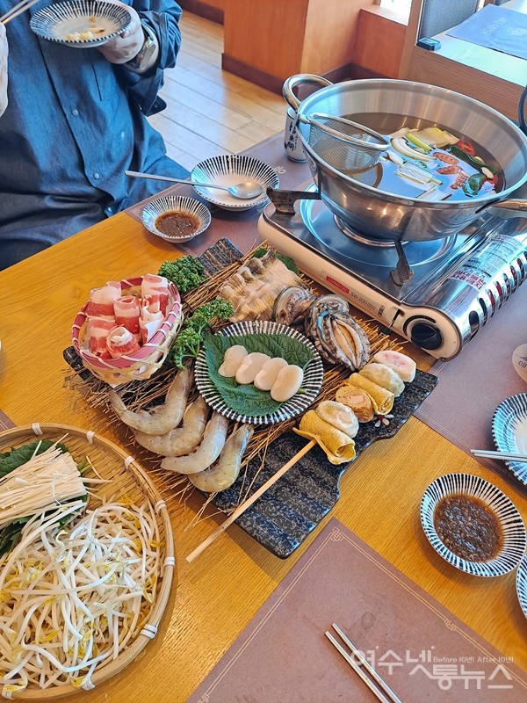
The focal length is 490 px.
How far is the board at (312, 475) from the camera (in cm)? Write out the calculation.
Edges: (63, 350), (299, 546)
True size parallel to the image plane ≈ 38.4 cm
Size in the image = √((299 − 63)² + (546 − 350)²) = 307 px
Distance from the camera = focal length × true size / size in the image = 490 × 38.4 / 307 = 61.3 cm
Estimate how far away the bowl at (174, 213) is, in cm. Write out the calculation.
Edges: (140, 219), (211, 219)
True size parallel to the image plane ≈ 11.2 cm
Size in the image = 211 − 140 = 71 px
Distance from the camera = focal length × true size / size in the image = 490 × 11.2 / 71 = 77.3 cm
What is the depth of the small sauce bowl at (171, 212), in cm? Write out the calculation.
Edges: (140, 219), (211, 219)
True size parallel to the image plane ≈ 11.2 cm
Size in the image = 211 − 140 = 71 px
Distance from the camera = focal length × true size / size in the image = 490 × 11.2 / 71 = 77.3 cm
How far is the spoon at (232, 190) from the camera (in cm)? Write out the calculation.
Edges: (126, 175), (263, 188)
True size parallel to the image plane ≈ 22.8 cm
Size in the image = √((263 − 126)² + (188 − 175)²) = 138 px
Distance from the camera = focal length × true size / size in the image = 490 × 22.8 / 138 = 81.0 cm
